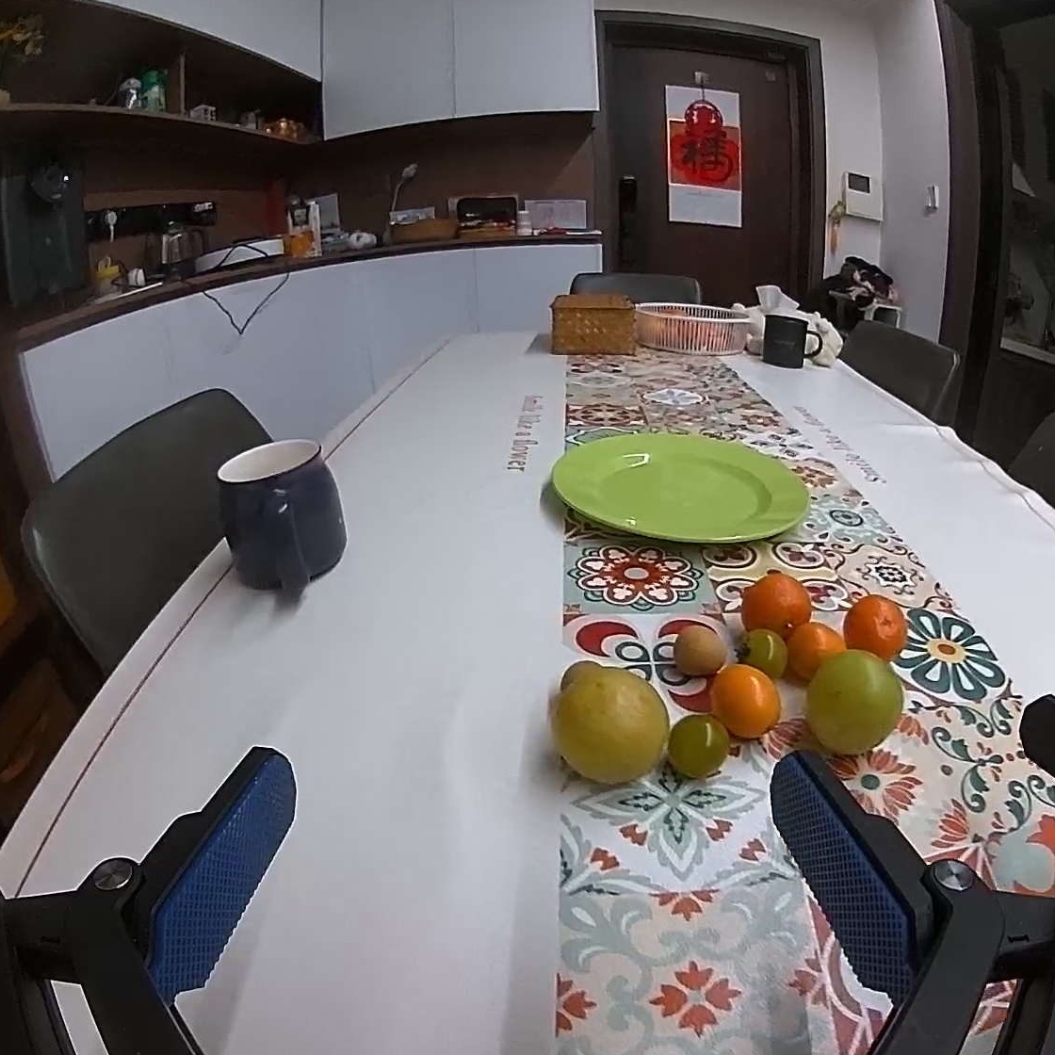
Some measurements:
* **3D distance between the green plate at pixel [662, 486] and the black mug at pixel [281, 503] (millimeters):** 316
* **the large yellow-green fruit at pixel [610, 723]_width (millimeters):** 50
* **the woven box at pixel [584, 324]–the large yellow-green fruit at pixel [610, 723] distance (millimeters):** 935
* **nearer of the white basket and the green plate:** green plate
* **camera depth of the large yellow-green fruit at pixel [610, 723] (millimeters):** 227
